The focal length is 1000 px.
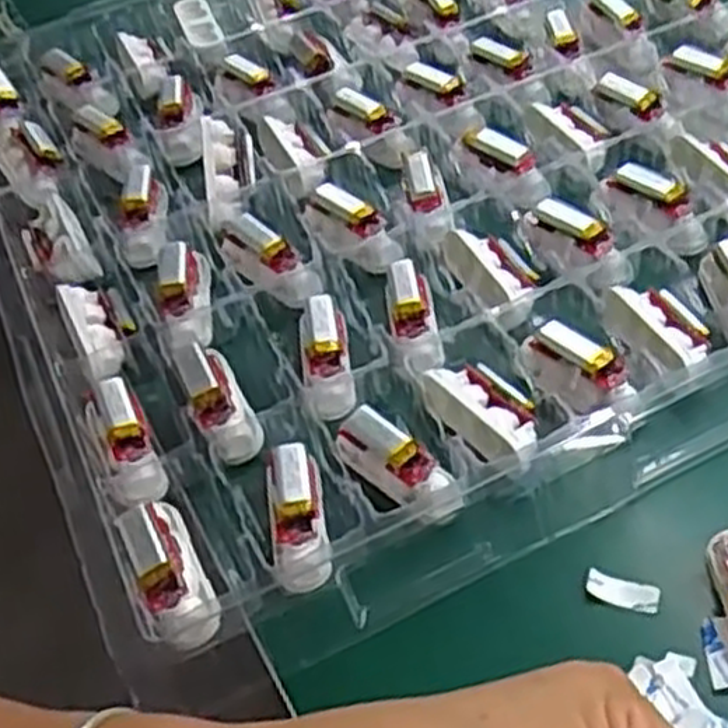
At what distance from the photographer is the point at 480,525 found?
1.249ft

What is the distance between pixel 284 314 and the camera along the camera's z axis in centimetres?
48.7

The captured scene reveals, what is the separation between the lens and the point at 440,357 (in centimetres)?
43.5

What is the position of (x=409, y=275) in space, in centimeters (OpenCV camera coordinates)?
(2.1, -4.0, 44.8)

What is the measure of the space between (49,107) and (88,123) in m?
0.040

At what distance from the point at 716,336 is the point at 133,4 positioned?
16.95 inches

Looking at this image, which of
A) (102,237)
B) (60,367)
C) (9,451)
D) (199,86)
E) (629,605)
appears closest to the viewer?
(629,605)

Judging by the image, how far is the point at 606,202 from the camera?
491 millimetres

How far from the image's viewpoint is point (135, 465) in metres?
0.413

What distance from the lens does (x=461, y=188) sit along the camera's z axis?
51.5 cm

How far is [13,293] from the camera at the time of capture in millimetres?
486

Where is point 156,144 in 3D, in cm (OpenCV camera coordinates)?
(-11.2, -11.9, 55.6)

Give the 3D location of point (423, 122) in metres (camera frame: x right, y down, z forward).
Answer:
(0.032, -0.128, 0.531)

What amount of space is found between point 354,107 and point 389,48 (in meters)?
0.057

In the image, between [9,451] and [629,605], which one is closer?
[629,605]

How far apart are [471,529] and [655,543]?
7.1cm

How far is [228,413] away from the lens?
421 millimetres

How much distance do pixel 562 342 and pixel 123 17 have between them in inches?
15.51

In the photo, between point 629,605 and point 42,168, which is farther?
point 42,168

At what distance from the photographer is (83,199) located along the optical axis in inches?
21.37

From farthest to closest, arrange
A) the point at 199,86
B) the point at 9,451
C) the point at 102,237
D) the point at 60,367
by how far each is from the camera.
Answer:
the point at 9,451 → the point at 199,86 → the point at 102,237 → the point at 60,367

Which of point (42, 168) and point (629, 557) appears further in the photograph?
point (42, 168)

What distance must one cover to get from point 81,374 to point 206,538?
0.101 metres
